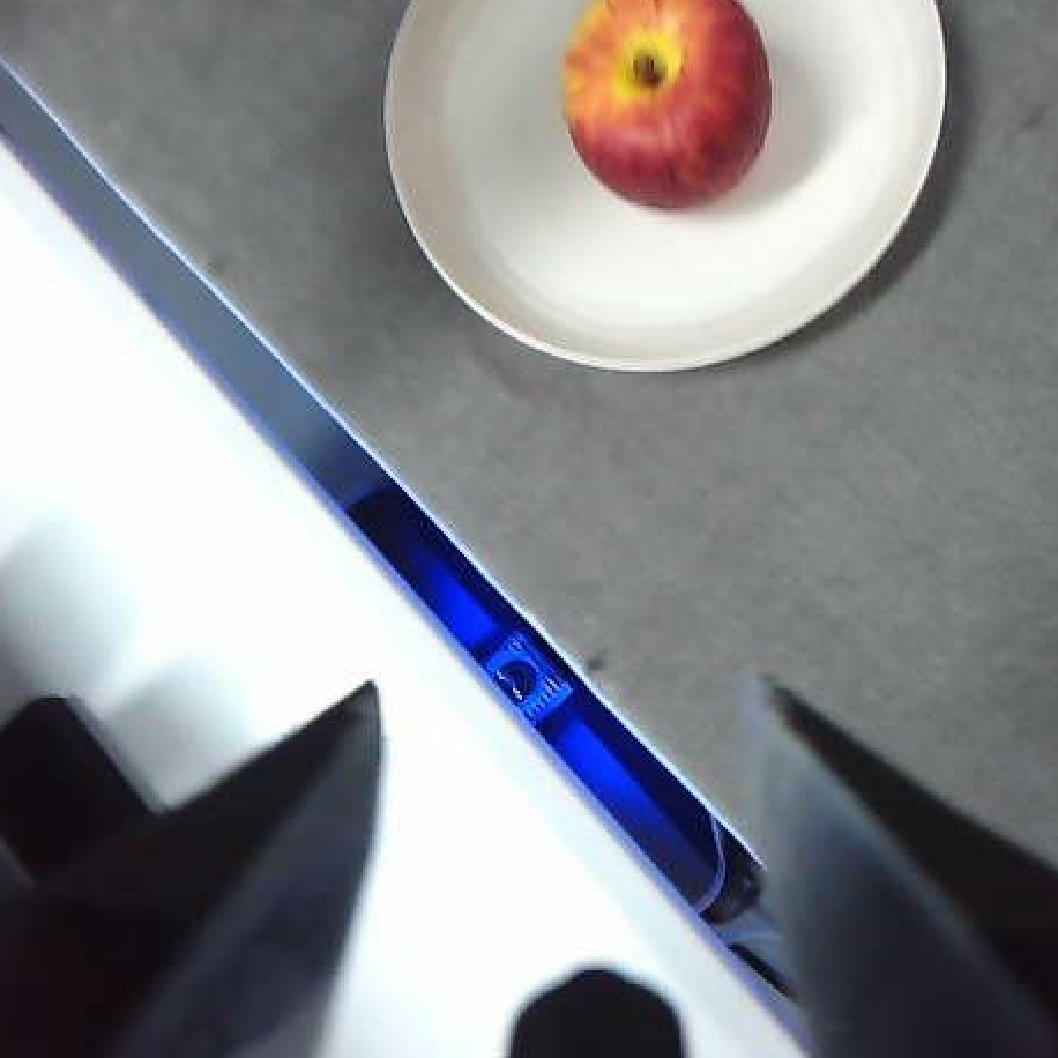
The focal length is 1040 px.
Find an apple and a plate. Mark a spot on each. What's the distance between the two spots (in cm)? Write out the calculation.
Apple: at (666, 77), depth ≈ 33.3 cm
Plate: at (608, 282), depth ≈ 38.8 cm
Difference across the image ≈ 5.6 cm
Depth difference = 38.8 - 33.3 = 5.5 cm
Straight-line distance = √(difference across the image² + depth difference²) = √(5.6² + 5.5²) = 7.8 cm
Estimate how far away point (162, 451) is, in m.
0.406
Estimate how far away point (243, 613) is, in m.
0.394
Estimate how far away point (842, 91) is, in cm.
38.0
